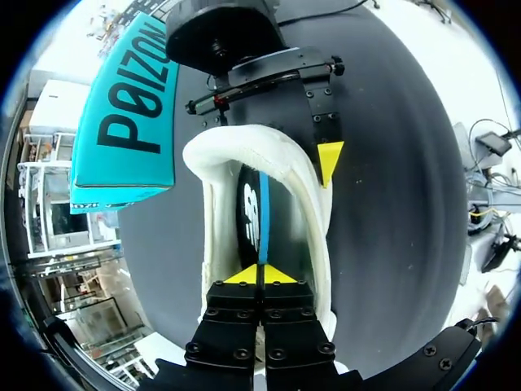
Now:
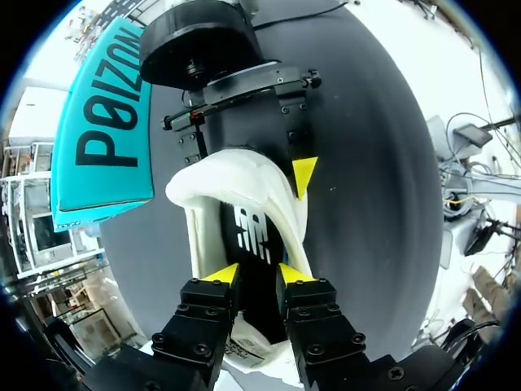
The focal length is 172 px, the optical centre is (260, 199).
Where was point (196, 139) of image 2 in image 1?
[220, 122]
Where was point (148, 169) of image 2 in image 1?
[170, 157]
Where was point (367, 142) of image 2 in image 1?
[392, 135]
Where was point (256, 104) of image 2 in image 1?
[281, 95]
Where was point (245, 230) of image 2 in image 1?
moved
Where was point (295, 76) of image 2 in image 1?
[318, 60]
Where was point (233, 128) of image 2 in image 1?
[258, 117]
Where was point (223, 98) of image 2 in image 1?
[248, 80]
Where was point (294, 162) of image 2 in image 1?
[319, 146]
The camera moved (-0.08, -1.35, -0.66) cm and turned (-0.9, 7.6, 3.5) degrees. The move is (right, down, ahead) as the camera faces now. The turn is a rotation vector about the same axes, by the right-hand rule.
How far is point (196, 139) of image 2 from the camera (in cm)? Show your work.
Same point in image 1: (220, 122)
Lens distortion: too large to triangulate
Depth ≈ 14.2 cm
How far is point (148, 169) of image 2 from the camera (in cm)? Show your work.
Same point in image 1: (170, 157)
Lens distortion: too large to triangulate
Depth ≈ 22.3 cm
